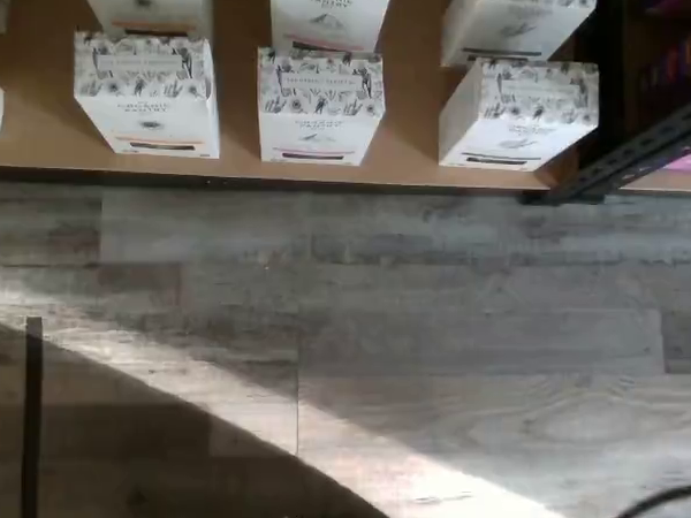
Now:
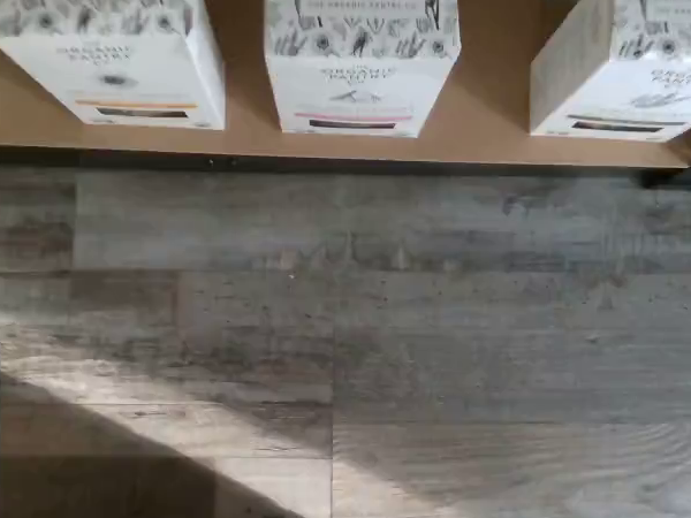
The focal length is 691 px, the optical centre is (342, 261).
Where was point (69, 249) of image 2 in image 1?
[96, 247]
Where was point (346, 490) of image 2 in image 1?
[308, 426]
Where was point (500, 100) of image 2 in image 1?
[418, 140]
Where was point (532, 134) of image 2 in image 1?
[440, 164]
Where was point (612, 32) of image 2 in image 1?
[480, 101]
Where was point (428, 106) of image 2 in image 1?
[366, 145]
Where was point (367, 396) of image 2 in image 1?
[324, 356]
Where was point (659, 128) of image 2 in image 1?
[524, 161]
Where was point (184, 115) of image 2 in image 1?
[193, 148]
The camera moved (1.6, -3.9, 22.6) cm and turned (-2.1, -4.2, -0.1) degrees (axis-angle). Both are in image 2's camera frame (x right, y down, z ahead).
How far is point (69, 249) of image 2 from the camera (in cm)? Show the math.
Same point in image 1: (96, 247)
Lens distortion: small
Corrected for the turn = (96, 247) rotated by (2.1, 4.2, 0.1) degrees = (151, 222)
Shift in x = 151 − 69 = 82 px
Pixels from centre = 151 − 342 = -191 px
Depth = (focal length × move right − pixels from centre × move ahead) / shift = (691 × 1.6 − (-191) × 22.6) / 82 = (1105.6 − (-4316.6)) / 82 = 5422.2 / 82 = 66.1 cm
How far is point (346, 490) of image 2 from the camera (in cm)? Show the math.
Same point in image 1: (308, 426)
Lens distortion: small
Corrected for the turn = (308, 426) rotated by (2.1, 4.2, 0.1) degrees = (358, 399)
Shift in y = 399 − 490 = -91 px
Pixels from centre = 399 − 261 = 138 px
Depth = (focal length × move down − pixels from centre × move ahead) / shift = (691 × (-3.9) − 138 × 22.6) / (-91) = (-2694.9 − 3118.8) / (-91) = -5813.7 / (-91) = 63.9 cm
